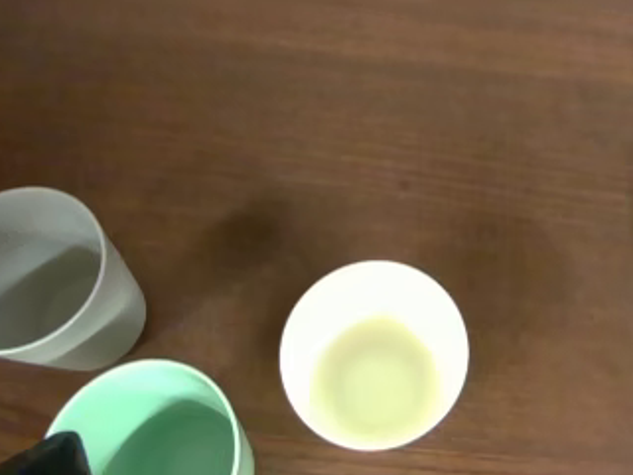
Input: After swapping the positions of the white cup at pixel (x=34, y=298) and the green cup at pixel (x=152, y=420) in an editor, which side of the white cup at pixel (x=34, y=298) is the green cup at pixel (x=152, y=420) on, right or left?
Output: left
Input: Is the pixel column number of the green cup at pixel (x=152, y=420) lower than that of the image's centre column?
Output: yes
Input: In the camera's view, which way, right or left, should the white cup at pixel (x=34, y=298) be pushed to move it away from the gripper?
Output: left
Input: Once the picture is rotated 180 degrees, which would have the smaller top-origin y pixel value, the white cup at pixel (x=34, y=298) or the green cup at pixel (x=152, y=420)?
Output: the green cup
